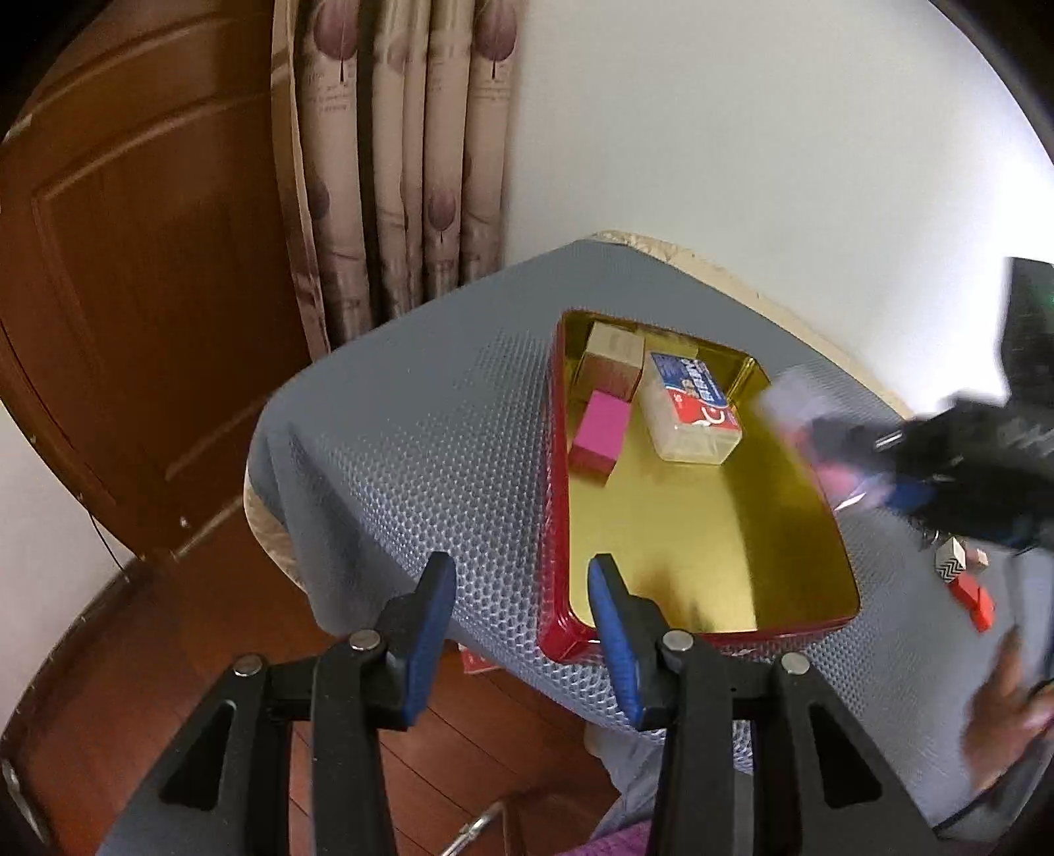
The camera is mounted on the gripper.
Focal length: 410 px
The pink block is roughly 3.1 cm across.
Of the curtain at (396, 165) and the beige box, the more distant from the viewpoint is the curtain.
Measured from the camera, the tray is 25.4 cm away.
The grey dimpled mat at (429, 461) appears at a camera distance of 27.1 cm.
